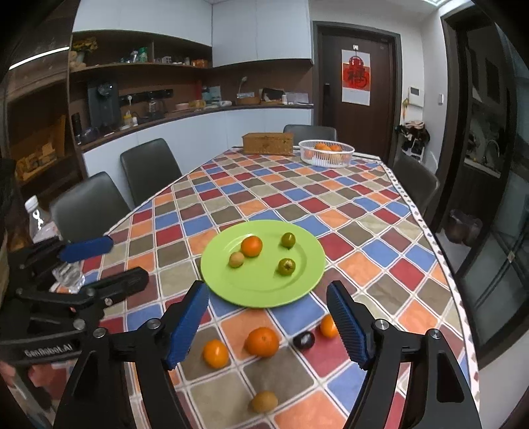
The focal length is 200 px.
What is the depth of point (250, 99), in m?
1.877
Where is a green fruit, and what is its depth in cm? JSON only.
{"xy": [287, 265], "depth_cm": 32.9}
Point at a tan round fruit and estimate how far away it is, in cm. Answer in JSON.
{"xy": [265, 401], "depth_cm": 16.0}
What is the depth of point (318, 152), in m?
0.796
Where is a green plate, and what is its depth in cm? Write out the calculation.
Pixel: (254, 285)
Edges: (200, 264), (325, 264)
Size in pixels = 325 - 200 = 125 px
Real size ≈ 21.8 cm
Distance from the camera = focal length × real size / size in pixels = 200 × 21.8 / 125 = 34.9 cm
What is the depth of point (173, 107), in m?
1.656
